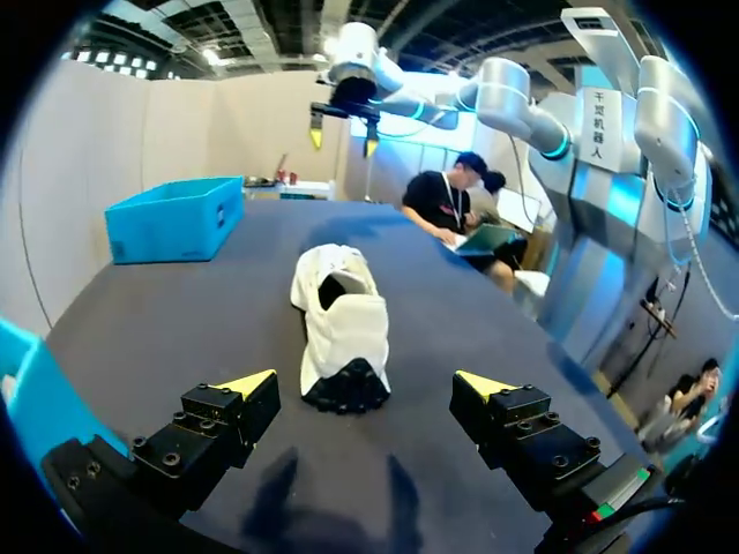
[INFO] pixel <316, 90> z-depth: 179cm
[INFO] est. distance pixel <343, 77> to pixel <171, 172>: 250cm
[INFO] pixel <343, 77> camera distance: 31cm
[INFO] which farther pixel <345, 418> or pixel <422, 456>: Pixel <345, 418>
[INFO] pixel <457, 367> or pixel <171, 172> farther away: Pixel <171, 172>
[INFO] pixel <193, 284> z-depth: 36cm
